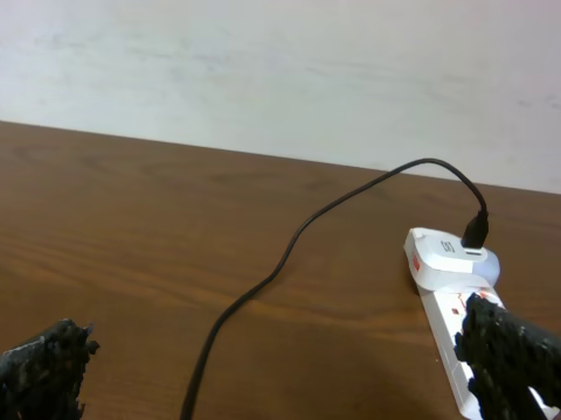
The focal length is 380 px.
How far to the side of the end effector does the white adapter at x=455, y=272 lie? [m]
=> Right: 0.162 m.
Project the fingertip-to-white adapter at x=455, y=272 vector onto the approach axis: how long is it? [m]
=> 0.196 m.
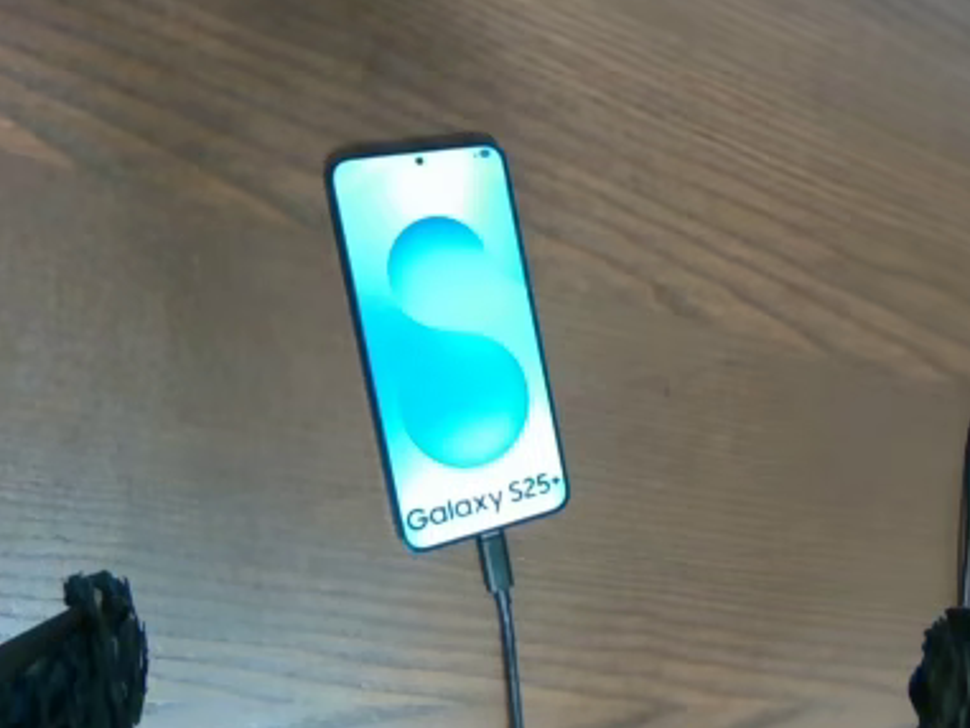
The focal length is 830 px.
How far to the side of the end effector does the phone at x=426, y=217 lie? [m]
=> Left: 0.041 m.
Project the fingertip-to-phone at x=426, y=217 vector onto the approach axis: how long is it? [m]
=> 0.250 m.
